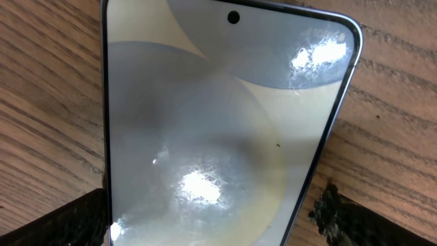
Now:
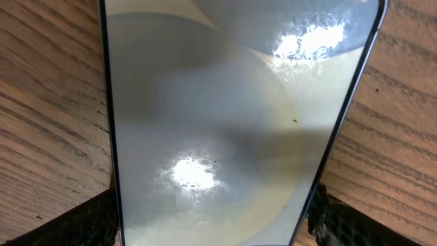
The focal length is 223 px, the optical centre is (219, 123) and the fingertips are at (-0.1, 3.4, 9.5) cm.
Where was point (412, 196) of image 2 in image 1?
[418, 220]
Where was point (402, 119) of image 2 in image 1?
[404, 144]
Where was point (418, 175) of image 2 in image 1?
[423, 199]
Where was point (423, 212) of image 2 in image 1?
[431, 236]
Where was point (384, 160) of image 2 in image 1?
[388, 184]
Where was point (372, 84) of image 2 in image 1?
[373, 111]
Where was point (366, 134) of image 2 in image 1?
[369, 158]
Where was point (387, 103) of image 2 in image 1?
[388, 129]
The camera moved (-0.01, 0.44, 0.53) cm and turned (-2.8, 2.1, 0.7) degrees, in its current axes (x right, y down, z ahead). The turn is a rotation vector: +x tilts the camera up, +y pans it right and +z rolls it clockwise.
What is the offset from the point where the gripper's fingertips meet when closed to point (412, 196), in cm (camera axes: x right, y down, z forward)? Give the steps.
Same point in image 1: (418, 220)
Lens distortion: small
With the camera's turn undone = (418, 220) rotated by (2.8, -2.1, -0.7) degrees = (401, 202)
Parallax in x = 401 − 412 = -11 px
Pixels from centre = 401 − 219 = 182 px
Depth = (focal length × move right − pixels from centre × move ahead) ÷ parallax = (223 × (-0.01) − 182 × 0.53) ÷ (-11) = (-2.23 − 96.46) ÷ (-11) = -98.69 ÷ (-11) = 9.0 cm
Right of the camera ≈ 7.9 cm
Down from the camera ≈ 3.0 cm
From the fingertips = (right, down, depth) − fingertips = (7.9, 3.0, 9.0) − (-0.1, 3.4, 9.5) = (8.0, -0.4, -0.5) cm
Between the fingers? no
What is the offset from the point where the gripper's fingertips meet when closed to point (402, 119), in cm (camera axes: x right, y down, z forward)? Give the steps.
Same point in image 1: (404, 144)
Lens distortion: small
With the camera's turn undone = (404, 144) rotated by (2.8, -2.1, -0.7) degrees = (390, 130)
Parallax in x = 390 − 402 = -12 px
Pixels from centre = 390 − 219 = 171 px
Depth = (focal length × move right − pixels from centre × move ahead) ÷ parallax = (223 × (-0.01) − 171 × 0.53) ÷ (-12) = (-2.23 − 90.63) ÷ (-12) = -92.86 ÷ (-12) = 7.7 cm
Right of the camera ≈ 6.5 cm
Down from the camera ≈ -0.1 cm
From the fingertips = (right, down, depth) − fingertips = (6.5, -0.1, 7.7) − (-0.1, 3.4, 9.5) = (6.6, -3.5, -1.8) cm
Between the fingers? no
